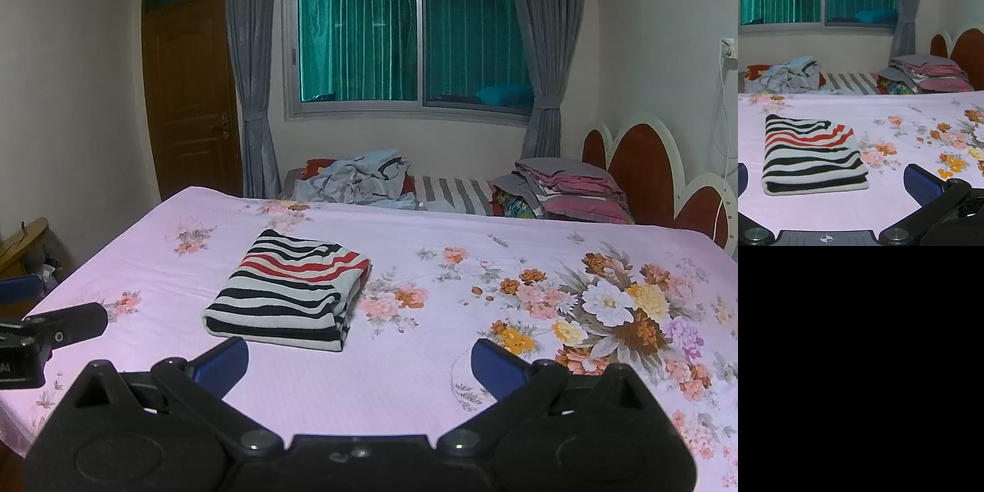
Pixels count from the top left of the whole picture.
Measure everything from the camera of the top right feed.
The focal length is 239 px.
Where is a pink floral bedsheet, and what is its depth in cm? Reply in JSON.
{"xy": [890, 206], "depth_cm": 39.3}
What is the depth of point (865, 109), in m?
0.800
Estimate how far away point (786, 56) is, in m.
2.187
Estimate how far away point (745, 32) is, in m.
2.098
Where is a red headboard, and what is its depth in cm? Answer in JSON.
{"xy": [973, 57], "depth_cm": 165.3}
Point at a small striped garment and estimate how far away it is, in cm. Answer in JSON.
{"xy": [813, 155], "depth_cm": 52.1}
